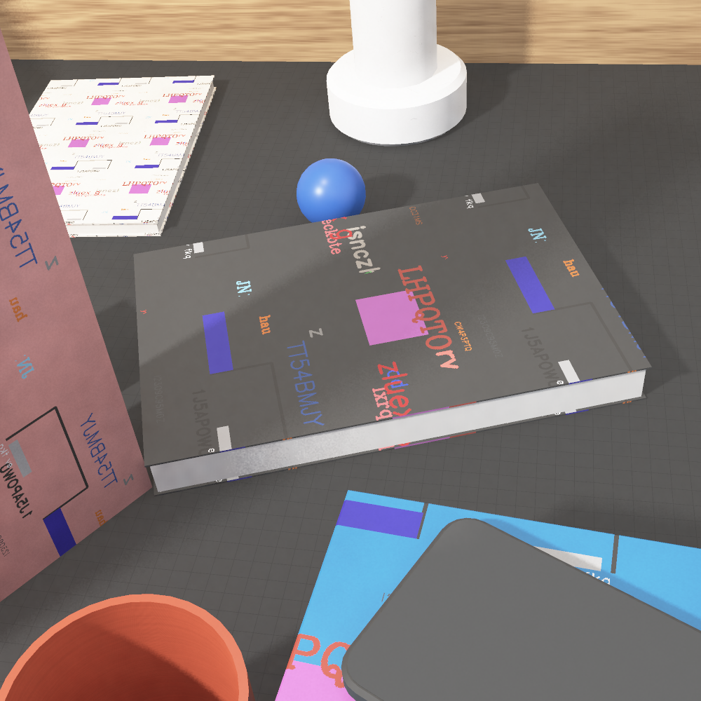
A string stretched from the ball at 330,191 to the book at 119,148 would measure 7.4 inches.
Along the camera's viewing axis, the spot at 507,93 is 28.7 inches out.
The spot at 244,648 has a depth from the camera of 16.1 inches.
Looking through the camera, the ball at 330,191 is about 23.2 inches away.
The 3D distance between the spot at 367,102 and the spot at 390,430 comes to 11.1 inches.
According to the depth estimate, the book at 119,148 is 27.3 inches from the camera.
